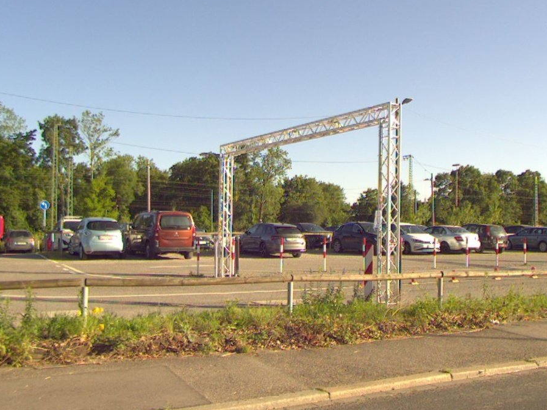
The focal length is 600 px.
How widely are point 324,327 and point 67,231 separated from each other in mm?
20386

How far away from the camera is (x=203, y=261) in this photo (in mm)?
18805

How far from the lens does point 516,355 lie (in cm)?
743

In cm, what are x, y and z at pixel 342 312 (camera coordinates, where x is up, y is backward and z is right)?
(-154, -887, 101)

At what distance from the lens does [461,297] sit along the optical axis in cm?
989

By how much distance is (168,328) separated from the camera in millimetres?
7619

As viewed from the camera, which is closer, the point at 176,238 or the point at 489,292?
the point at 489,292

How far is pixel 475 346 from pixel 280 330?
8.38ft

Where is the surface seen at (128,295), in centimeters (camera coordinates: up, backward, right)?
(-164, -1113, -274)

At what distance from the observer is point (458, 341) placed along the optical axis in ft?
26.2

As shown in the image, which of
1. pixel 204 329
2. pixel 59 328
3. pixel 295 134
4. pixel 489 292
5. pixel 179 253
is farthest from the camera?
pixel 179 253

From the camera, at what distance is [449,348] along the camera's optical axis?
7.73 metres

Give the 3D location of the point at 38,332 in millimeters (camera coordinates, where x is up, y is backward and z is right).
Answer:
(-1494, -7166, -2863)

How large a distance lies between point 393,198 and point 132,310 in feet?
15.9

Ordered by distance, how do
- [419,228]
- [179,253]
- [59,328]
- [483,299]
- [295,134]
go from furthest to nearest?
[419,228]
[179,253]
[295,134]
[483,299]
[59,328]

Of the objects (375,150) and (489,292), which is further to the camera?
(489,292)

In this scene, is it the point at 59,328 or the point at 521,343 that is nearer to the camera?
the point at 59,328

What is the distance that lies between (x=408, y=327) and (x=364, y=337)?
3.40 feet

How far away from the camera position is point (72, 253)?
22548mm

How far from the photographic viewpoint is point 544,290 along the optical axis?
11.8 metres

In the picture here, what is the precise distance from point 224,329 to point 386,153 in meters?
4.84

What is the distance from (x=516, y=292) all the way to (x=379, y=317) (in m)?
3.93

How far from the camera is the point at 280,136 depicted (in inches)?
552
